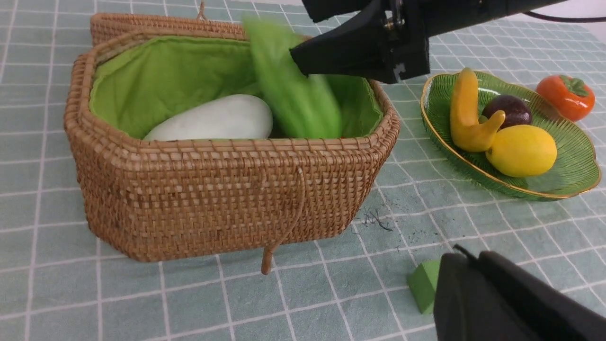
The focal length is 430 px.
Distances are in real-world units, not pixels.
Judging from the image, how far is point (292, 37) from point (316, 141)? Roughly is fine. 11 cm
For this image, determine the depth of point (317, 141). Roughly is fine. 33 cm
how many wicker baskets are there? there's one wicker basket.
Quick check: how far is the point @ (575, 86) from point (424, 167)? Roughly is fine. 28 cm
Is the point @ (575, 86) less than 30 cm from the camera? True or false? False
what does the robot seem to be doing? moving produce into or out of a basket
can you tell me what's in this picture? a black robot gripper is at a wicker basket with a green lining on a grey slatted table, holding a blurry green item over a white one, with a green plate of produce, a tomato-like item and a small green block off to the right.
